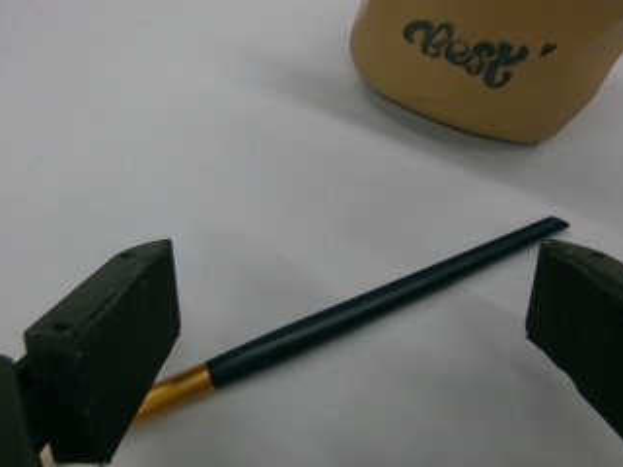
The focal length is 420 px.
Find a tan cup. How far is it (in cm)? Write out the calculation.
Location: (497, 65)
Opposite edges: (359, 71), (608, 71)
Size in pixels = 608 - 359 = 249 px
Actual size ~ 7.2 cm
Depth = focal length * actual size / size in pixels = 420 * 7.2 / 249 = 12.1 cm
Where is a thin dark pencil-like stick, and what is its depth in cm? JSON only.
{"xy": [296, 337], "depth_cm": 10.8}
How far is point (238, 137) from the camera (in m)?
0.144
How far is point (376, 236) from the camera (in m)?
0.125
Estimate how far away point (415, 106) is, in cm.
13.9
